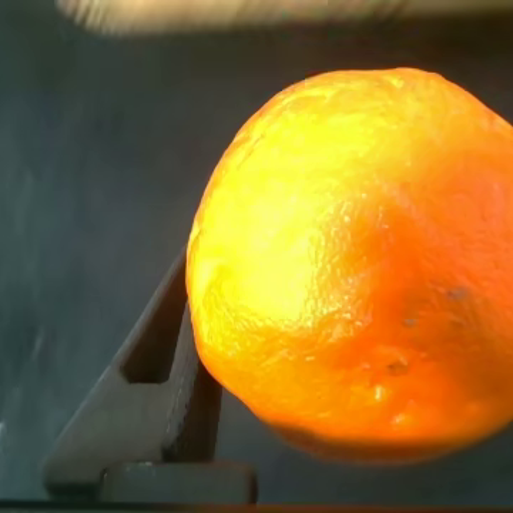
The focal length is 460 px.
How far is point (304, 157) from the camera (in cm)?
6.7
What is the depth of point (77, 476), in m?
0.062
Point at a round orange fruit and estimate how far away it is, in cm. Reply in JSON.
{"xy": [381, 261], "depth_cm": 6.1}
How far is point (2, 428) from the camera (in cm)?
23.1
